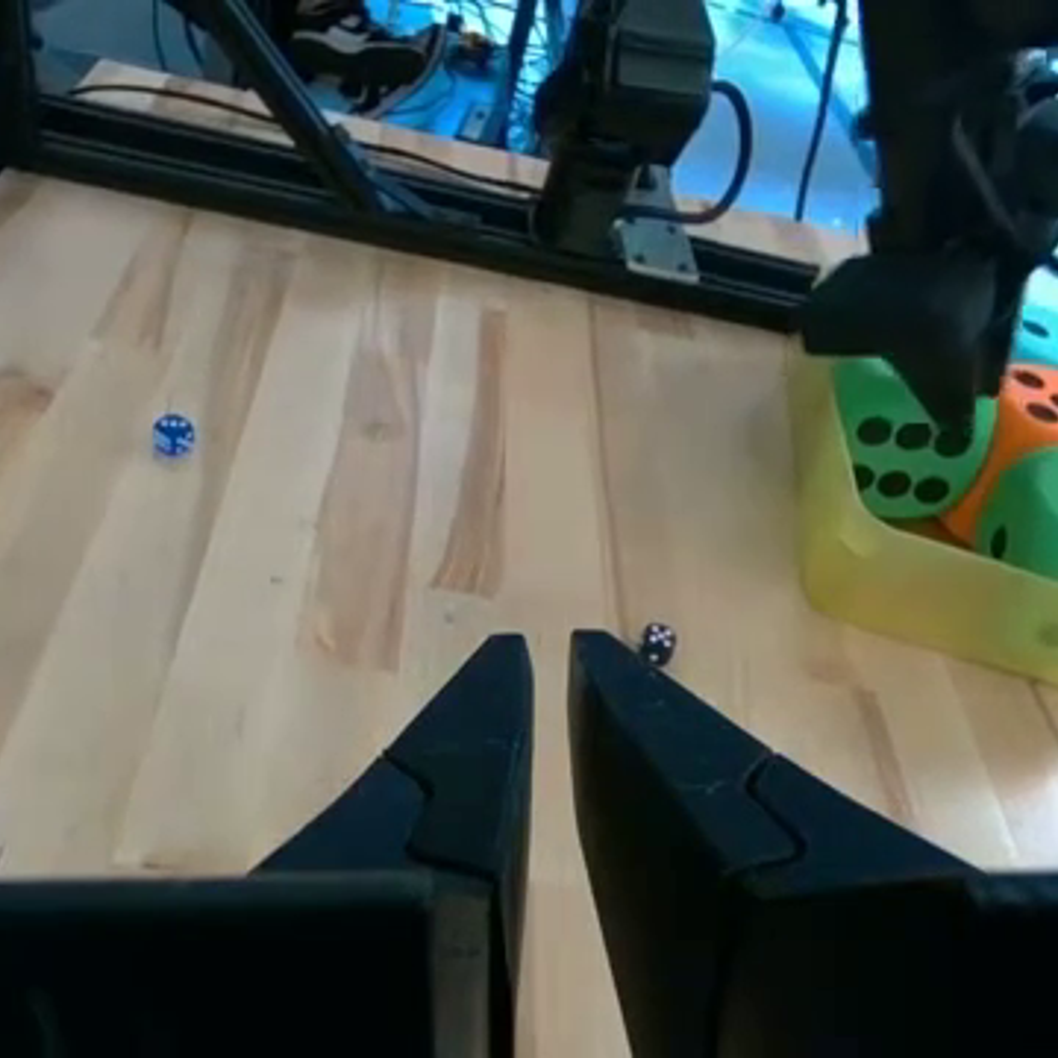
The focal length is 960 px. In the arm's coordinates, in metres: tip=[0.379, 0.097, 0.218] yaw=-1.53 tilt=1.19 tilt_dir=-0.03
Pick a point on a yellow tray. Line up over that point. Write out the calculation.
Yellow tray: at (947, 589)
Spot straight below the gripper: below the image
Gap right in the image ≈ 0.250 m
Gap up in the image ≈ 0.243 m
Image right, in the arm's axes = (cos(yaw), sin(yaw)) = (cos(-1.53), sin(-1.53)) = (0.041, -0.999)
Image up, in the arm's axes = (-sin(yaw), cos(yaw)) = (0.999, 0.041)
Move = gap right · image right + gap up · image up = 0.250 · (0.041, -0.999) + 0.243 · (0.999, 0.041) = (0.253, -0.240) m
Target = tip + move = (0.379, 0.097) + (0.253, -0.240) = (0.632, -0.143) m
Distance to move = √(0.253² + (-0.240)²) = 0.349 m
Already lined up (within 0.02 m)? 0.349 ≥ 0.02, so no
